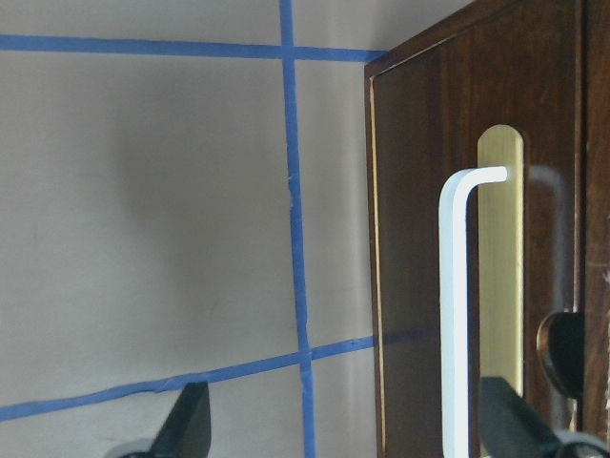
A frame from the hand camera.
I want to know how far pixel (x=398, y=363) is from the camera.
13.7 inches
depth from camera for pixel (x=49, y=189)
11.6 inches
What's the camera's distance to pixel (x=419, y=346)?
12.5 inches
